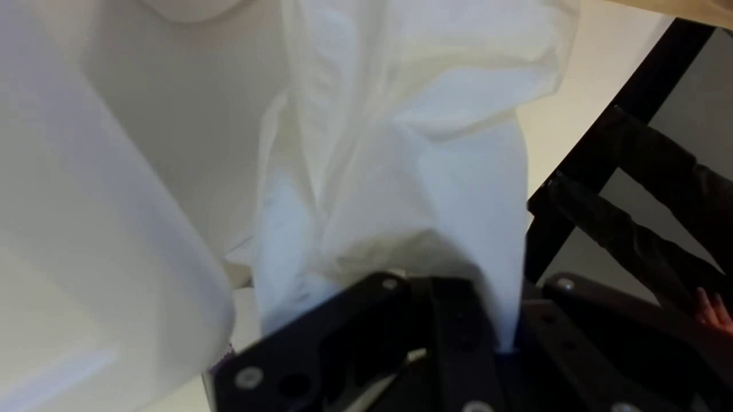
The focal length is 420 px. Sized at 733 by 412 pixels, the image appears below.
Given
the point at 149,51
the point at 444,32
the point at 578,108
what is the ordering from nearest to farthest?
the point at 444,32
the point at 149,51
the point at 578,108

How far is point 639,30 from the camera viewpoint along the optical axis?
0.301 m

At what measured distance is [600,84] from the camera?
316 mm

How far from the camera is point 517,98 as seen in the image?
4.93 inches

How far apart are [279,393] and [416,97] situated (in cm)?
8.5

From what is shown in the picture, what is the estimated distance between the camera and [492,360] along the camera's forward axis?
0.083m

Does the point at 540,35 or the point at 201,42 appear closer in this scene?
the point at 540,35

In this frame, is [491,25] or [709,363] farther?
[491,25]

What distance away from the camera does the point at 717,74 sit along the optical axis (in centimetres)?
137.2

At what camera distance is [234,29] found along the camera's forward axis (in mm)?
177

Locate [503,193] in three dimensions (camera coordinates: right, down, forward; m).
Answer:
(0.038, -0.004, 0.120)

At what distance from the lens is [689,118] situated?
1.428m

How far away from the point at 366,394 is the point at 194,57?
0.487 ft

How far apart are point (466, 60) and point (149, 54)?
0.126 meters

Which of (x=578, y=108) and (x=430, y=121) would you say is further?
(x=578, y=108)

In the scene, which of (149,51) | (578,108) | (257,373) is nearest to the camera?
(257,373)

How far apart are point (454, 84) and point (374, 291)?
6.3 centimetres

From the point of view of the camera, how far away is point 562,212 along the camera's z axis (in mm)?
1632

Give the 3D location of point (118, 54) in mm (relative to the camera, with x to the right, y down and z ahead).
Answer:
(-97, -59, 163)

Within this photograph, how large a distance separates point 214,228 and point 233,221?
0.033ft

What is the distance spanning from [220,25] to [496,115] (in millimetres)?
121

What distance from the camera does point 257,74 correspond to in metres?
0.192

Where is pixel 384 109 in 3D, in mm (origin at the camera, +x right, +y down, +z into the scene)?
(4, -29, 123)
